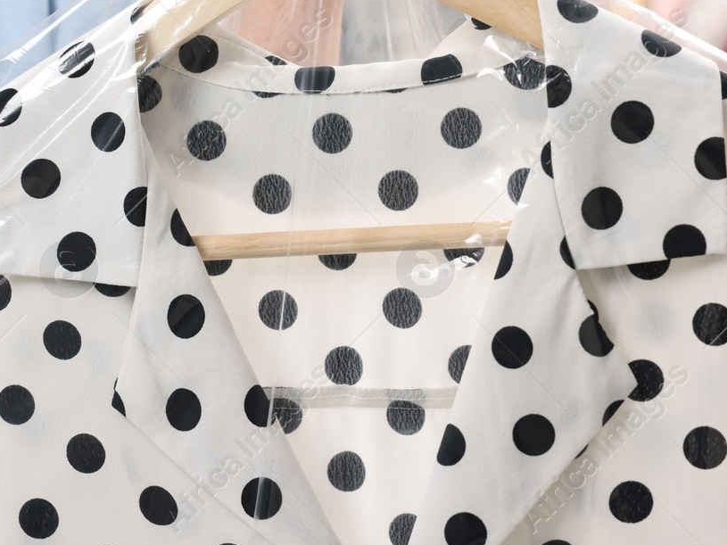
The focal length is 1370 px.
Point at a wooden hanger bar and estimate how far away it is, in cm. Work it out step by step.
Position in the image: (354, 241)
Opposite edges: (200, 250), (508, 229)
Apparent span = sqrt((508 - 200)**2 + (250 - 229)**2) = 309 px
Actual span ~ 12.9 cm
Distance from the camera = focal length * actual span / apparent span = 1370 * 12.9 / 309 = 57.2 cm
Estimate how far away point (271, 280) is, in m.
0.60
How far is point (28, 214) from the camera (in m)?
0.57
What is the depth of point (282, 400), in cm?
58.7
